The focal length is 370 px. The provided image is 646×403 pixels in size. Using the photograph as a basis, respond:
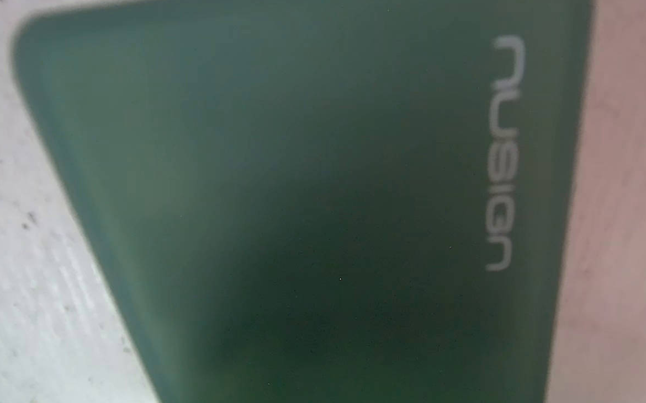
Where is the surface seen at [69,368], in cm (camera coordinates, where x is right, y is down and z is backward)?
(-6.5, 4.2, -10.3)

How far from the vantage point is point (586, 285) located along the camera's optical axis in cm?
7.1

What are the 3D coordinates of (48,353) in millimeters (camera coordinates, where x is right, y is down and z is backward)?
(-69, 37, -103)

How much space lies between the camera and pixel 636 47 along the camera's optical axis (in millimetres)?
58

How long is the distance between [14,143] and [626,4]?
11.3 cm

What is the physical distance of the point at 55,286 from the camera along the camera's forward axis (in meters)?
0.094

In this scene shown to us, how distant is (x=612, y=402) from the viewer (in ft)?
0.262

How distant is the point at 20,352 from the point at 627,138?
147mm

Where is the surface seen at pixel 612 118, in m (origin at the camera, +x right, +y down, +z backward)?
(0.052, -0.014, -0.061)

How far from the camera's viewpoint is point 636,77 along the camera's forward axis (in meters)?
0.059

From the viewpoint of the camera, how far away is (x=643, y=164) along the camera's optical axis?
0.205ft

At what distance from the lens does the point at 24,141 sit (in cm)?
8.3

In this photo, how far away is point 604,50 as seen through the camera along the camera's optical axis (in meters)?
0.059

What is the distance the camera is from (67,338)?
99 millimetres
